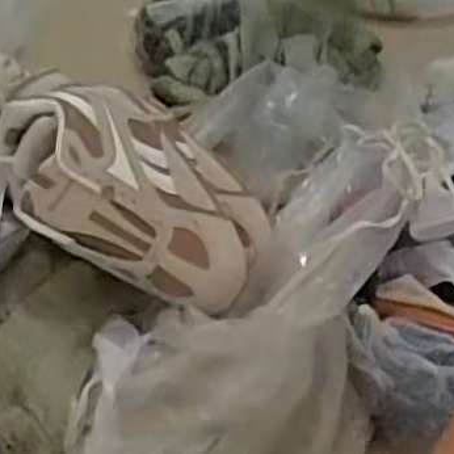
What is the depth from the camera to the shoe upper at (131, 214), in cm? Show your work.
Edge pixels: (0, 118), (257, 255)
Physical size parallel to the image plane ≈ 29.4 cm
Size in pixels = √((257 - 0)² + (255 - 118)²) = 291 px
Focal length ≈ 820 px
Depth = focal length × physical size / size in pixels = 820 × 29.4 / 291 = 82.8 cm
